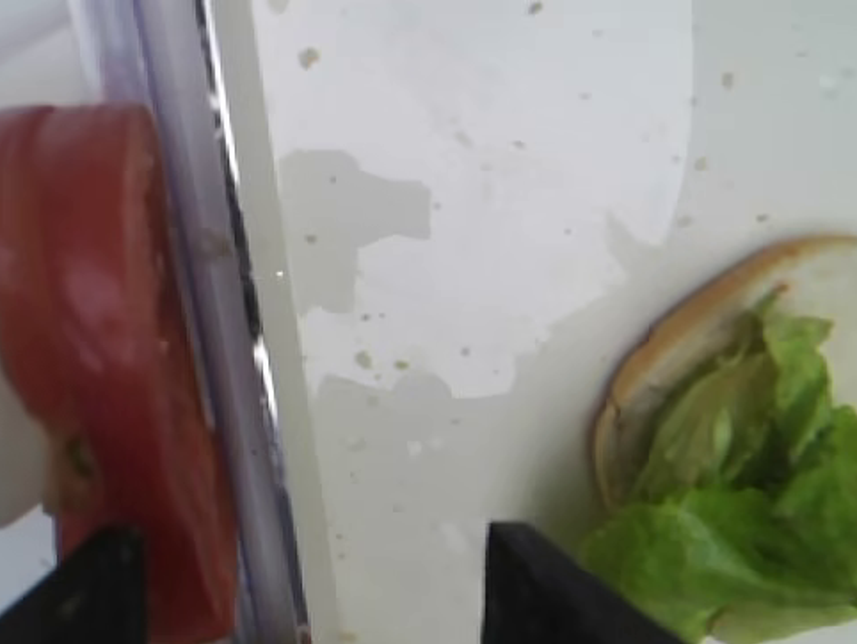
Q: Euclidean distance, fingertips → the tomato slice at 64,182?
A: around 6.5 centimetres
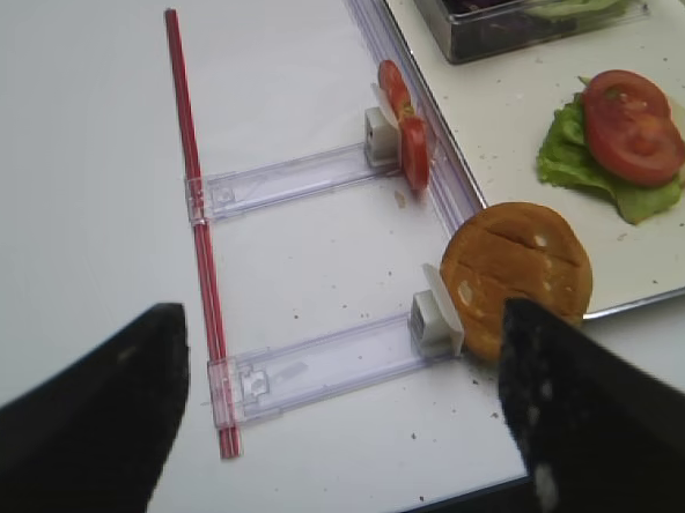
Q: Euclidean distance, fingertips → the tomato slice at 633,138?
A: around 31.2 centimetres
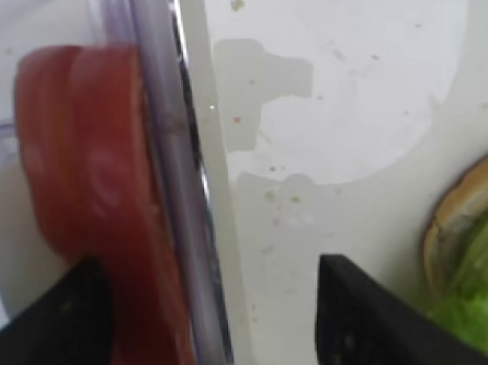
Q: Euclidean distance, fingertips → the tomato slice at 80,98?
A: around 5.2 centimetres
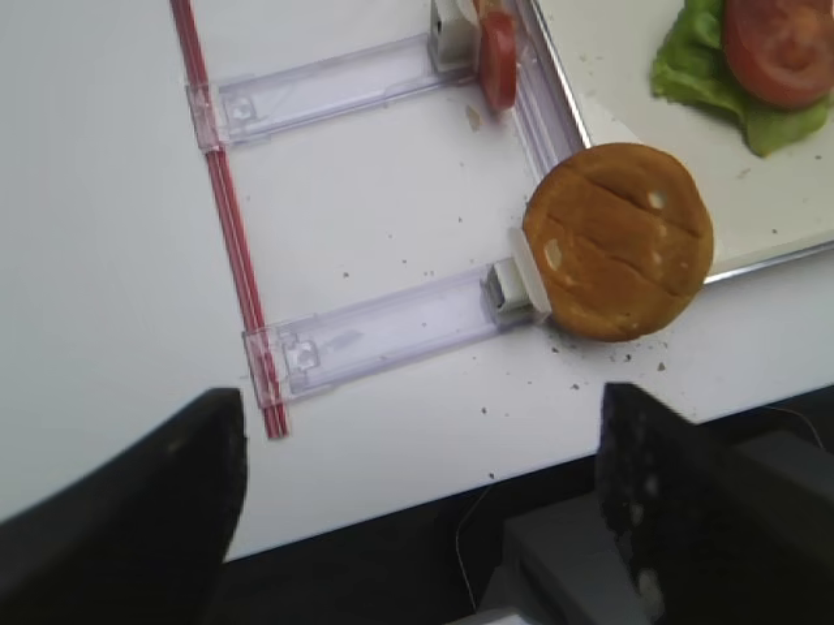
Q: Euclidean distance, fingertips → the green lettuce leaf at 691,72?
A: around 28.6 centimetres
